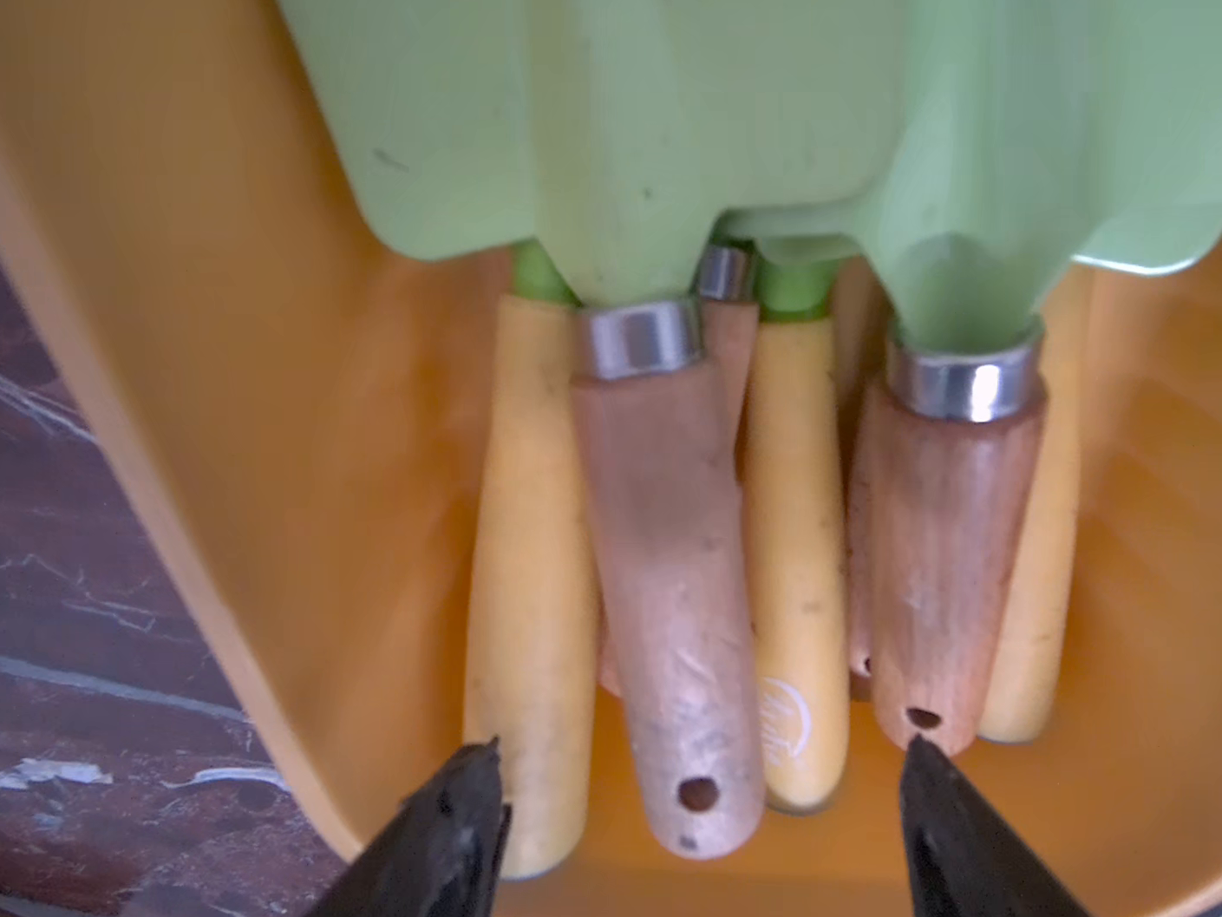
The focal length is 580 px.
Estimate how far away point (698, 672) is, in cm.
8.8
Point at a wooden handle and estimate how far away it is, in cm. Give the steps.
Location: (662, 501)
Edges: (608, 621), (746, 602)
Apparent size = √((746 − 608)² + (621 − 602)²) = 139 px
Physical size ≈ 2.1 cm
Distance from the camera = focal length × physical size ÷ apparent size = 580 × 2.1 ÷ 139 = 8.8 cm
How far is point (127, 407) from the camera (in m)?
0.06
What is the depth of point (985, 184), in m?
0.07
